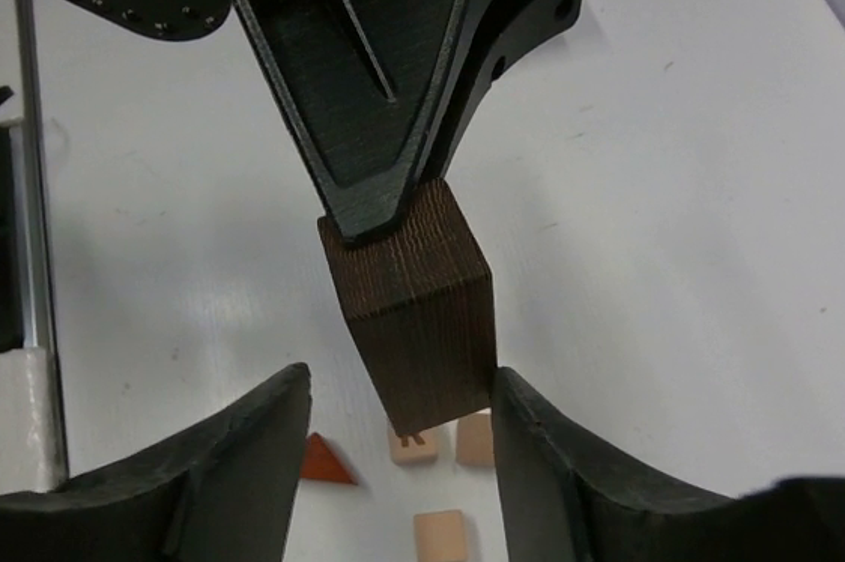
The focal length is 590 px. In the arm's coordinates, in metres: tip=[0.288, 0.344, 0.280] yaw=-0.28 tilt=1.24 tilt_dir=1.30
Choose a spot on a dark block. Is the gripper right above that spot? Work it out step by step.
Dark block: pixel (415, 298)
Where the gripper would land: (398, 379)
Offset right in the picture: about 0.006 m
Offset up in the picture: about 0.005 m
Picture right, in the arm's axes = (cos(yaw), sin(yaw)) = (cos(-0.28), sin(-0.28)) = (0.961, -0.276)
Picture up, in the arm's axes = (-sin(yaw), cos(yaw)) = (0.276, 0.961)
Move = offset right * picture right + offset up * picture up = 0.006 * (0.961, -0.276) + 0.005 * (0.276, 0.961) = (0.007, 0.003) m
New position = tip + move = (0.288, 0.344) + (0.007, 0.003) = (0.295, 0.347) m
Distance to move = sqrt(0.007^2 + 0.003^2) = 0.008 m
Lined up (within 0.02 m)? 0.008 < 0.02, so yes
